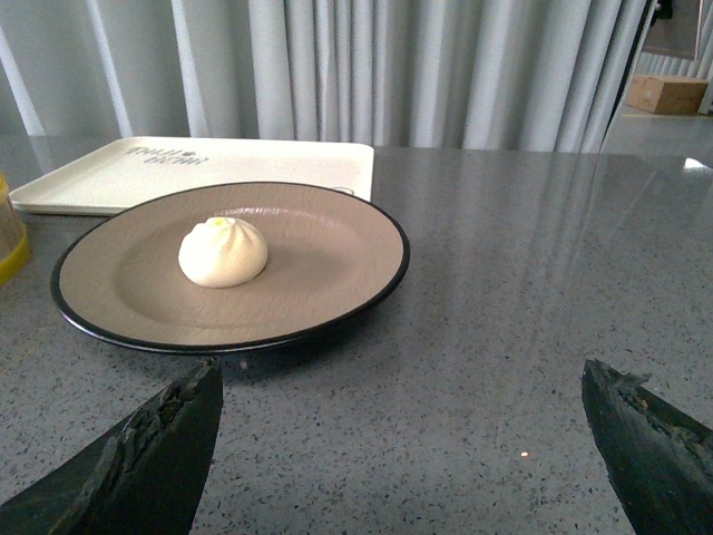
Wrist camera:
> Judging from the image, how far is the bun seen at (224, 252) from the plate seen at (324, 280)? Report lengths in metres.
0.070
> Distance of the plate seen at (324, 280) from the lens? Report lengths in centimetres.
31.2
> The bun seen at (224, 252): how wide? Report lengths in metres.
0.060
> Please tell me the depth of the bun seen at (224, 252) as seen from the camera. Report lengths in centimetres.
29.0
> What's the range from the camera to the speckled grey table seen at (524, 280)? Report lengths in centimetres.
36.9
